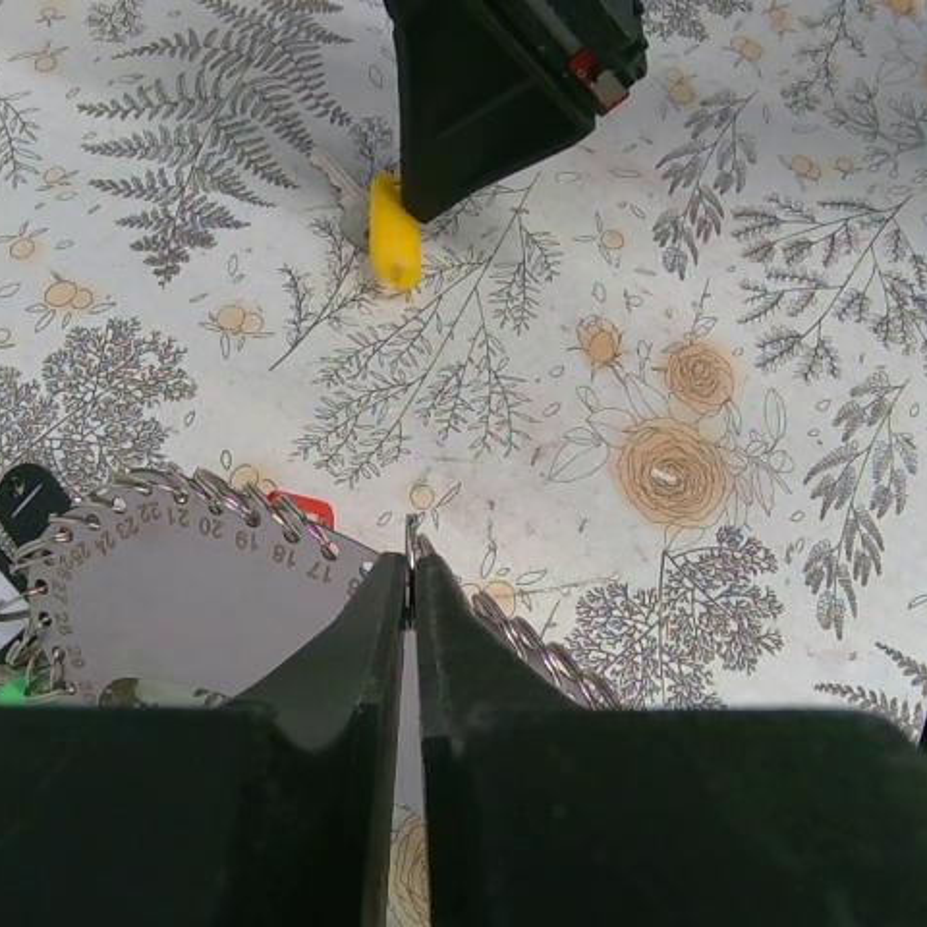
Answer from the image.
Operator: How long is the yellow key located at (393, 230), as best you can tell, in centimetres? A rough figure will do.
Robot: 4 centimetres.
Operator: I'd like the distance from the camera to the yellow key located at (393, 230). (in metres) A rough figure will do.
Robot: 0.27 metres.
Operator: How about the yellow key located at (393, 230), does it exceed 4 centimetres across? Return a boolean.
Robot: False
